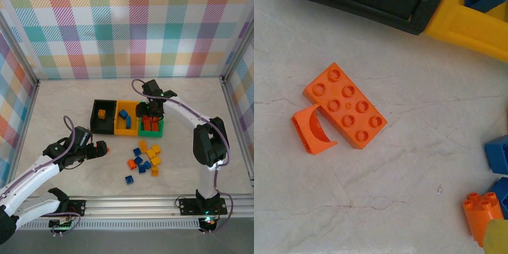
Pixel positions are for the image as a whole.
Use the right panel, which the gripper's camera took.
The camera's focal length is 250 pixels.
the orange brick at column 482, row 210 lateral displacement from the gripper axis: Right by 11.3 cm.
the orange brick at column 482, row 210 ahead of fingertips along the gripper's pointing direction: 10.5 cm.
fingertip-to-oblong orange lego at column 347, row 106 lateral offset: Left by 0.7 cm.
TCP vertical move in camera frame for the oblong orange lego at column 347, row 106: Up.
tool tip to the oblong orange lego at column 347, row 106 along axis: 11.5 cm.
